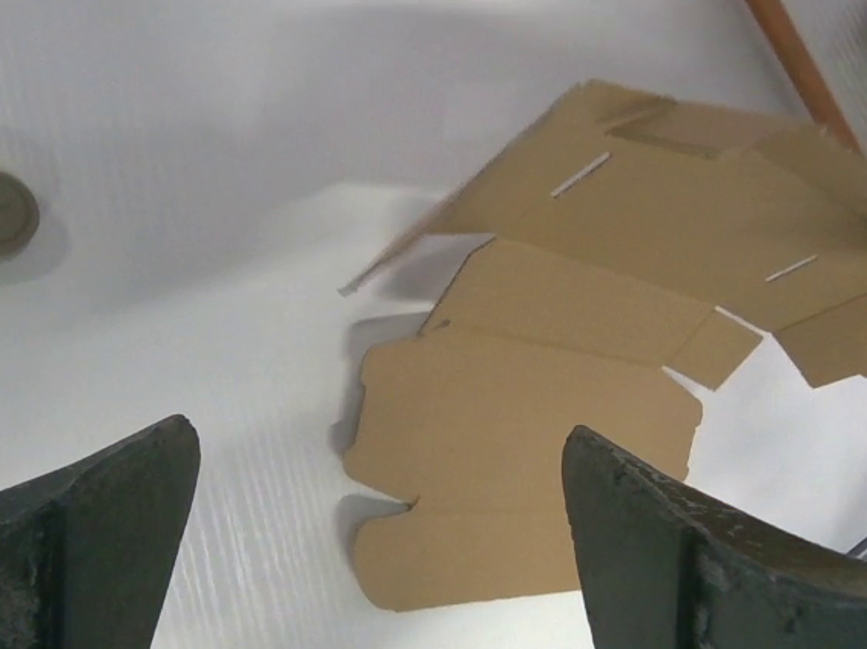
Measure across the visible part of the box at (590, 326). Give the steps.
Real size ≈ 23.5 cm
Edge pixels: (356, 479), (856, 155)
Size in pixels = √((856 - 356)² + (479 - 155)²) = 596 px
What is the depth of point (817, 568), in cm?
7.2
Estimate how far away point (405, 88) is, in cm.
30.4
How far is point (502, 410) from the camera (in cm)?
35.2
